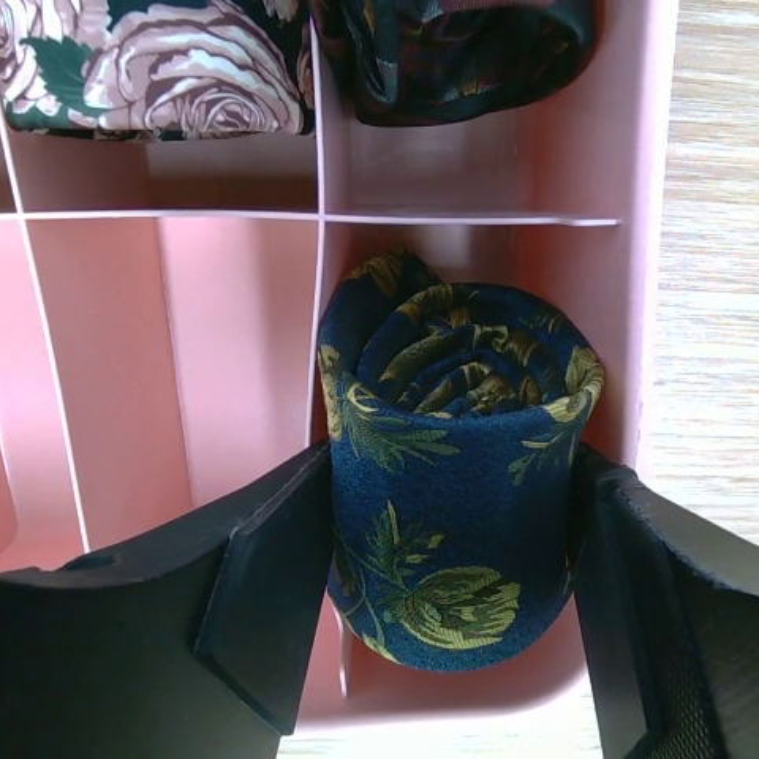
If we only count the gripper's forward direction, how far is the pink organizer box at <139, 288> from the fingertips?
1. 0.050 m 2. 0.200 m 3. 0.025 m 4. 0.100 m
1. 0.050 m
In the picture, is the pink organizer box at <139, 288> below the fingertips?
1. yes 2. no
2. no
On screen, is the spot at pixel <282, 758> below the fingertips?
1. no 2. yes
2. yes
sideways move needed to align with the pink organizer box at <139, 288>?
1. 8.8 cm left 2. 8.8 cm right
1. 8.8 cm left
